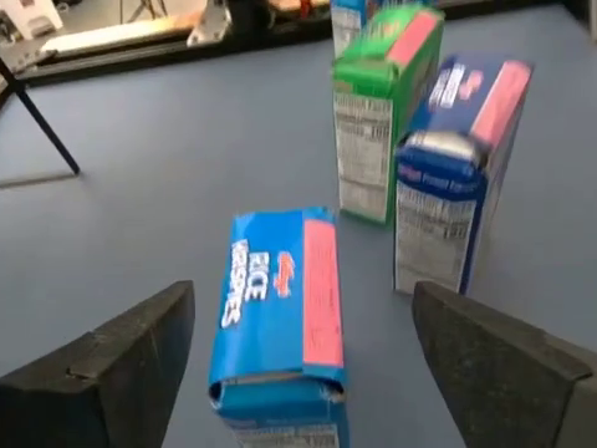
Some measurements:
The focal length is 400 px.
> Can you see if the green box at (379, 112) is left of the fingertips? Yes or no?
no
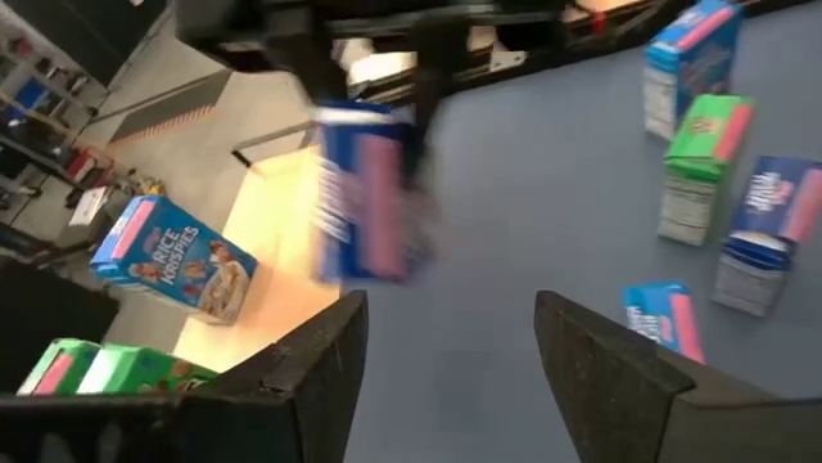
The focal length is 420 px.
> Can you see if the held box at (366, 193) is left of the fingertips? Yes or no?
yes
